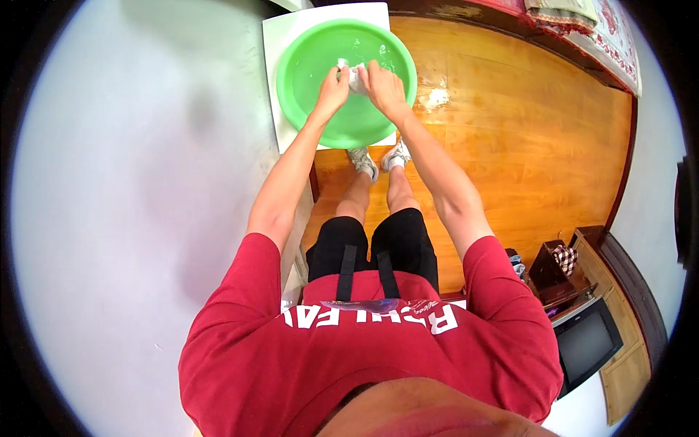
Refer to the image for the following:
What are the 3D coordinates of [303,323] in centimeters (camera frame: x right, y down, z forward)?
(-5.7, 13.2, 24.3)

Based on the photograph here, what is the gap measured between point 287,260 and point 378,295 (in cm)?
43.9

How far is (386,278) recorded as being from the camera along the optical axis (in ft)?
1.63

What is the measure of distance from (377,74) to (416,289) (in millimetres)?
471

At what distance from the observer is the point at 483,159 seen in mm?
1056

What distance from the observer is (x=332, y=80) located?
1.319ft

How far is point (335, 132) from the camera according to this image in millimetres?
563

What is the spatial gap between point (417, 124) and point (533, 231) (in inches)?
58.86

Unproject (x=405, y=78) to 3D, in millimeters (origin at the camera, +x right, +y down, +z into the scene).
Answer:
(132, -328, 457)

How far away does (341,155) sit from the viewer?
3.661 feet

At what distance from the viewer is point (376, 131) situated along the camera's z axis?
568mm

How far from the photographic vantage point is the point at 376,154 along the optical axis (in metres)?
1.10

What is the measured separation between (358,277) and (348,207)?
0.27 metres

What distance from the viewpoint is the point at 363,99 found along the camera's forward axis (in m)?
0.56

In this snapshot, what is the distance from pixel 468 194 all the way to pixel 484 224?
50mm

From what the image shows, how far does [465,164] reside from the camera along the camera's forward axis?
110.4 cm

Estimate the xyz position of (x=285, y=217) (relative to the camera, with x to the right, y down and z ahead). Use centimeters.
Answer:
(-10.1, 0.6, 33.9)

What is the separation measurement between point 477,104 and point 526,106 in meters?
0.28
